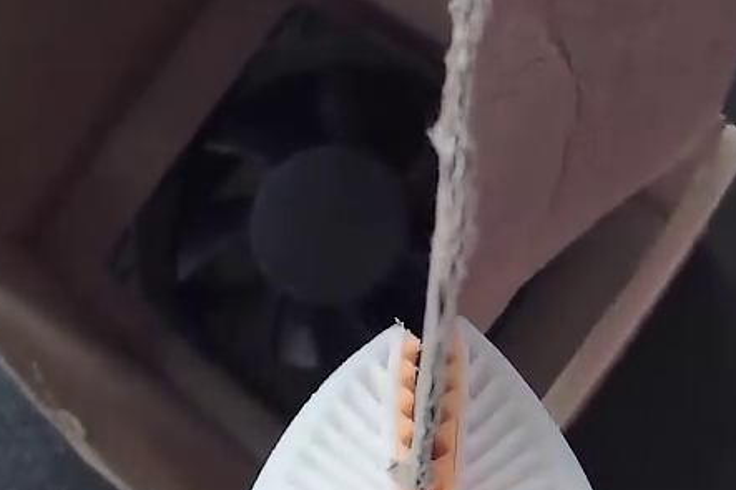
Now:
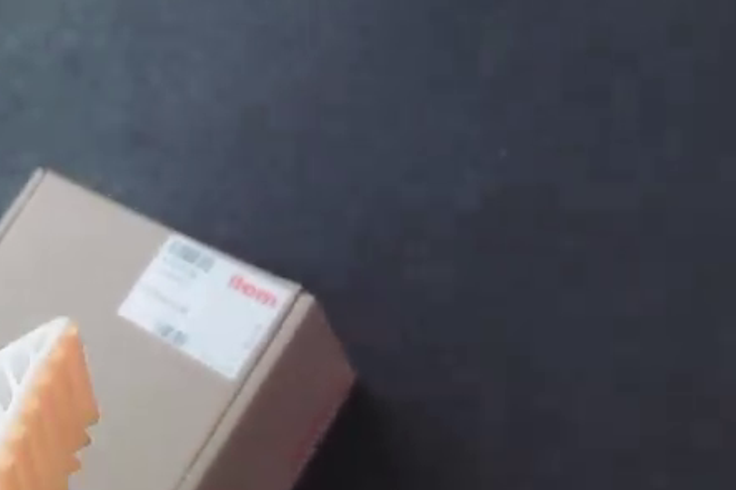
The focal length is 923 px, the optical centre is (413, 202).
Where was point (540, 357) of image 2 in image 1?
out of view
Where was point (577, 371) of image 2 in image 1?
out of view
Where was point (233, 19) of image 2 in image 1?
out of view
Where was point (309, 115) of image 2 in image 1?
out of view
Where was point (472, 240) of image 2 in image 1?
out of view
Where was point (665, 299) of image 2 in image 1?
out of view
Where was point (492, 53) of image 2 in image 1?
out of view
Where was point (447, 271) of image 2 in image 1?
out of view
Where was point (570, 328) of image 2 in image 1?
out of view
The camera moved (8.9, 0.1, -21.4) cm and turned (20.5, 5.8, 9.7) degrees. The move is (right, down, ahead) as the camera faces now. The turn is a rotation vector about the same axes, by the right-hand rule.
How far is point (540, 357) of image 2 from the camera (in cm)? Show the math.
In image 1: out of view, so can't triangulate
Depth ≈ 43.5 cm
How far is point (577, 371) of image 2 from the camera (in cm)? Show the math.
In image 1: out of view, so can't triangulate
Depth ≈ 42.8 cm
